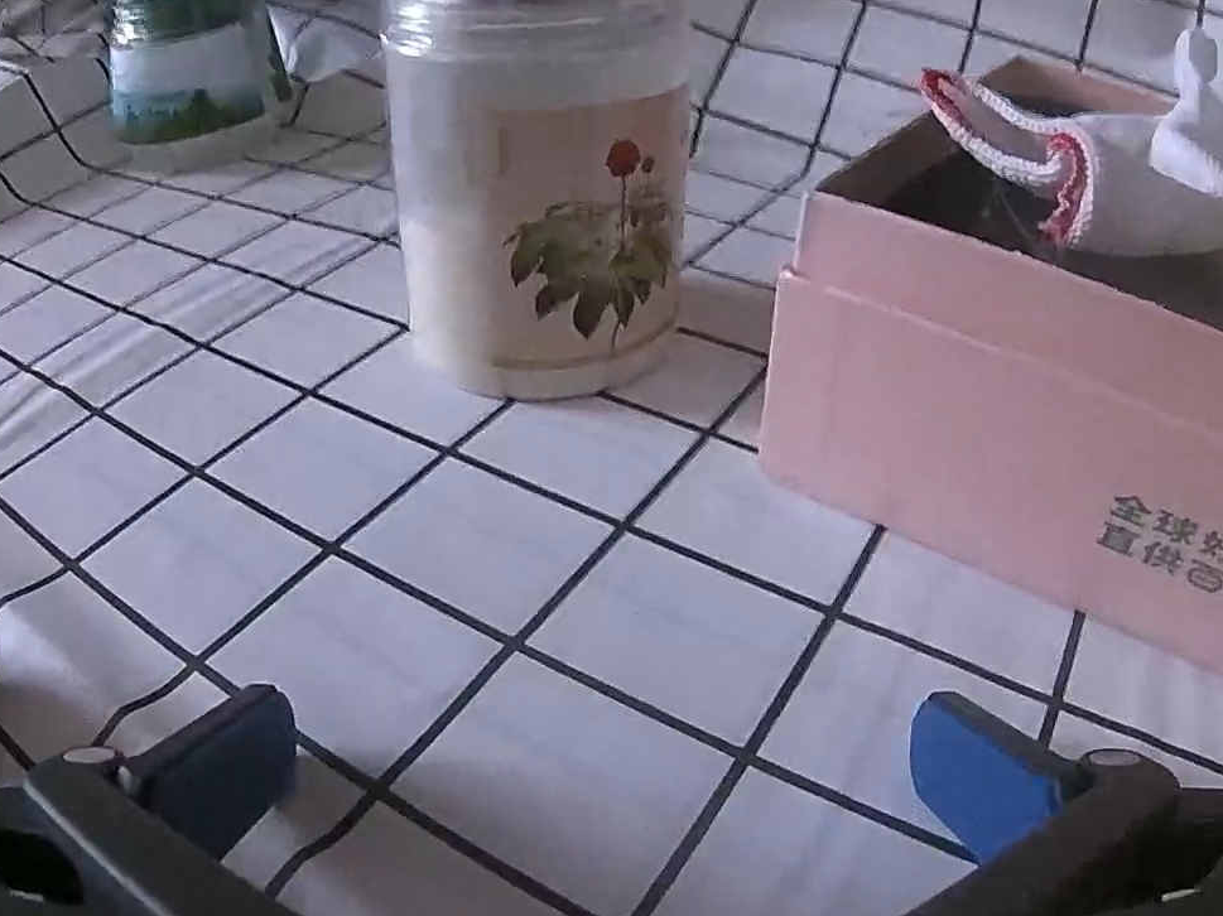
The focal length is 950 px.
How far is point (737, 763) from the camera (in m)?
0.152
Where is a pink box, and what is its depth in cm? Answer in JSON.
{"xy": [1158, 447], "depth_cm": 14.5}
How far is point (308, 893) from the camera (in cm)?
13.0
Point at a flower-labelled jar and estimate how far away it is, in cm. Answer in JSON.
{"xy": [545, 169], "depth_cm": 19.6}
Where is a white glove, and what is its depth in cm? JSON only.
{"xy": [1158, 182], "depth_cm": 14.4}
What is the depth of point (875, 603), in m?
0.180
